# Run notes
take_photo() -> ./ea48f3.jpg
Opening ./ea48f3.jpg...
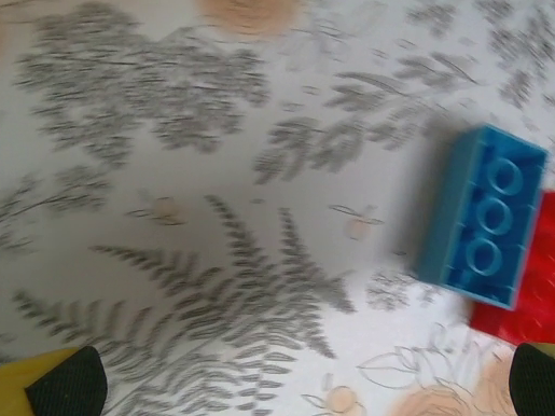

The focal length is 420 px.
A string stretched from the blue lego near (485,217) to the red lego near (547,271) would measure 1.3 inches.
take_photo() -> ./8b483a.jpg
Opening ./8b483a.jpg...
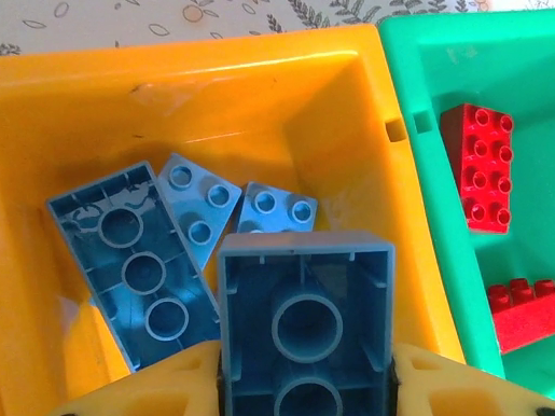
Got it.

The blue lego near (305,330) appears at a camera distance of 3.2 inches.
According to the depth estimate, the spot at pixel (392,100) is 5.1 inches from the camera.
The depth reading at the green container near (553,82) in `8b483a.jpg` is 7.5 inches.
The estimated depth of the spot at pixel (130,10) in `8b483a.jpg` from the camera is 7.3 inches.
